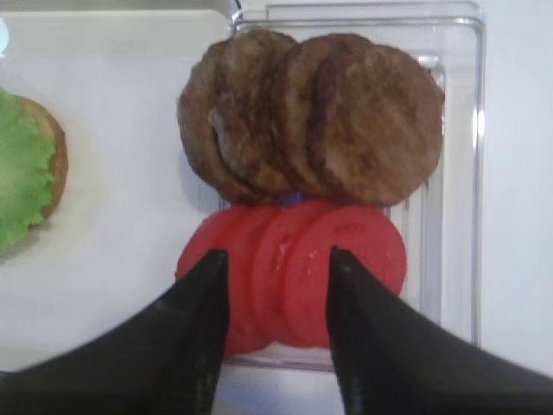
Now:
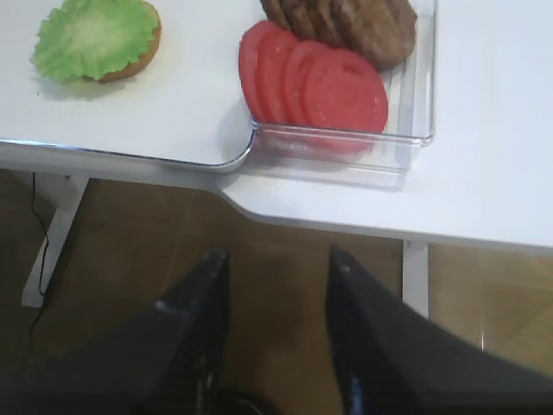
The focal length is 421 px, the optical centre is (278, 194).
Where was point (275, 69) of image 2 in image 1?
[236, 289]
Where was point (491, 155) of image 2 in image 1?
[548, 309]
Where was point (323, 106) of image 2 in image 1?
[314, 310]
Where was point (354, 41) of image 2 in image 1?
[350, 197]
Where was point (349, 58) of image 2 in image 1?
[344, 217]
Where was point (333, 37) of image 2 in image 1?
[315, 190]
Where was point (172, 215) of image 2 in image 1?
hidden
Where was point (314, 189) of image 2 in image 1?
[314, 378]
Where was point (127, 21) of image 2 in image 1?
[11, 145]
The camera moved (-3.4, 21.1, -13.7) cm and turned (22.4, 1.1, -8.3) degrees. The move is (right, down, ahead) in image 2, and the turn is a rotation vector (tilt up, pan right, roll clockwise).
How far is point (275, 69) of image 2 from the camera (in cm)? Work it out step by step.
In image 1: (236, 289)
Lens distortion: small
Corrected for the turn = (236, 289) rotated by (-22.4, -1.1, 8.3) degrees = (190, 480)
Disparity in y = 480 − 69 = 411 px
Pixels from centre = 480 − 194 = 286 px
Depth = (focal length × move down − pixels from centre × move ahead) / disparity = (421 × 21.1 − 286 × (-13.7)) / 411 = (8883.1 − (-3918.2)) / 411 = 12801.3 / 411 = 31.1 cm
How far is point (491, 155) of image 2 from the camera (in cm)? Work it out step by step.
In image 1: (548, 309)
Lens distortion: small
Corrected for the turn = (548, 309) rotated by (-22.4, -1.1, 8.3) degrees = (563, 567)
Disparity in y = 567 − 155 = 412 px
Pixels from centre = 567 − 194 = 373 px
Depth = (focal length × move down − pixels from centre × move ahead) / disparity = (421 × 21.1 − 373 × (-13.7)) / 412 = (8883.1 − (-5110.1)) / 412 = 13993.2 / 412 = 34.0 cm
